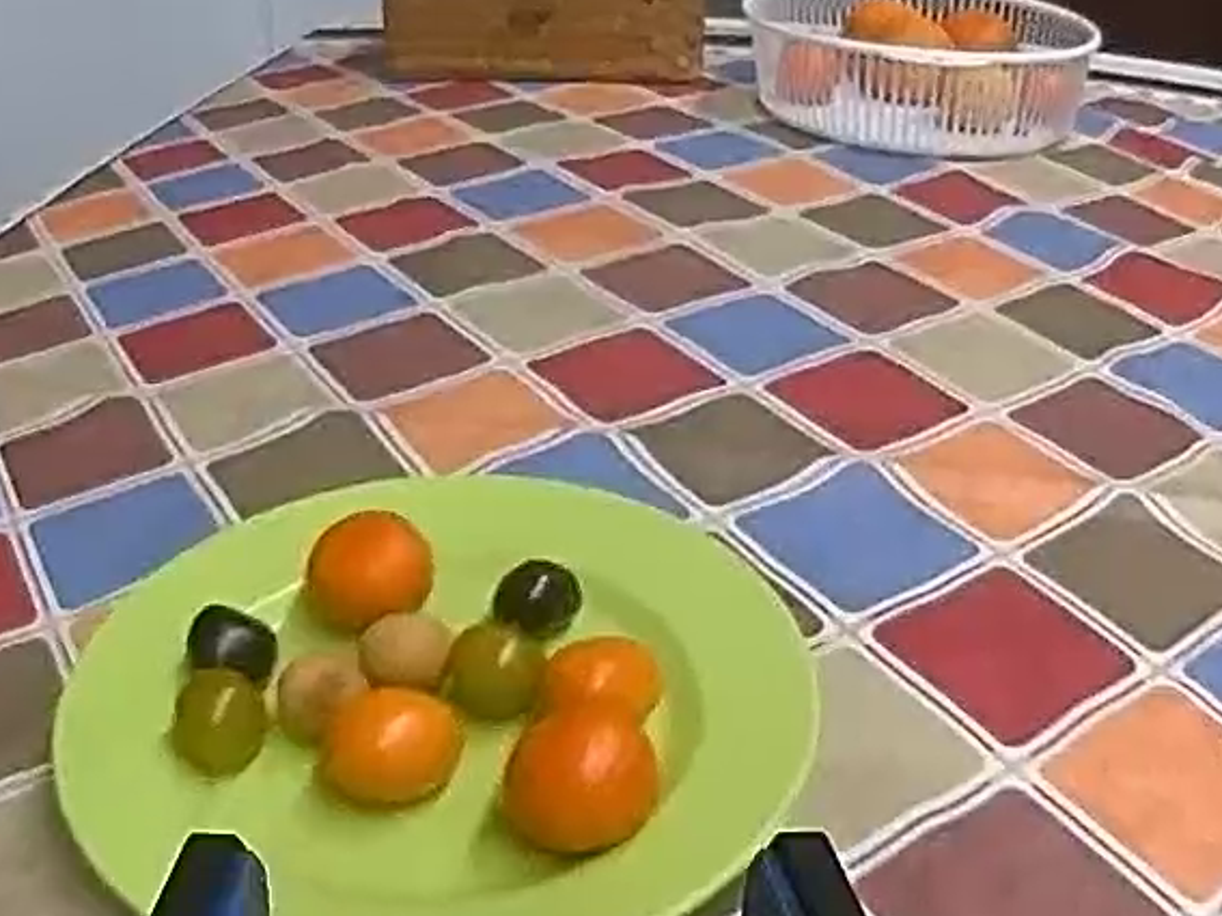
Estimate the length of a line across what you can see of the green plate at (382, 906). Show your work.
True size ≈ 21.5 cm
Edges: (54, 736), (813, 736)
Size in pixels = 813 - 54 = 759 px
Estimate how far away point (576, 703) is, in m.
0.360
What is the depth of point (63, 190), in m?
0.854
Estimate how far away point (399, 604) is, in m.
0.415
